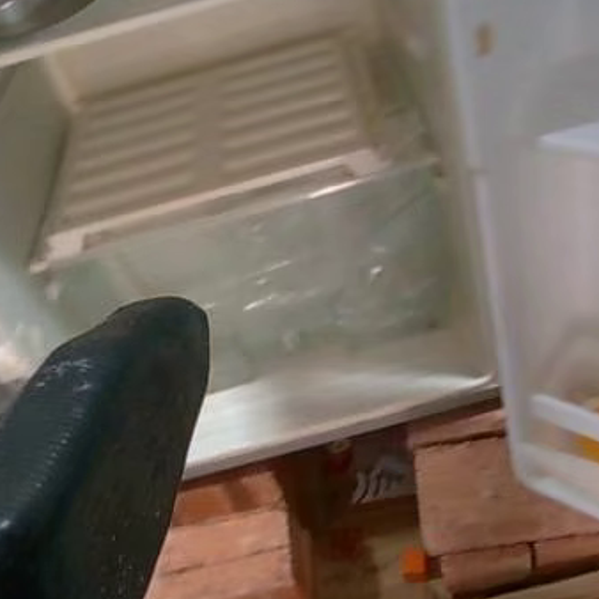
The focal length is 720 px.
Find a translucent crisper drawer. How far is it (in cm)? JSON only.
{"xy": [233, 130], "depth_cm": 71.0}
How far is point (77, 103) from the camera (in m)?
0.805
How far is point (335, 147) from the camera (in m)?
0.666
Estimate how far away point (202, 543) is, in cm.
81.2
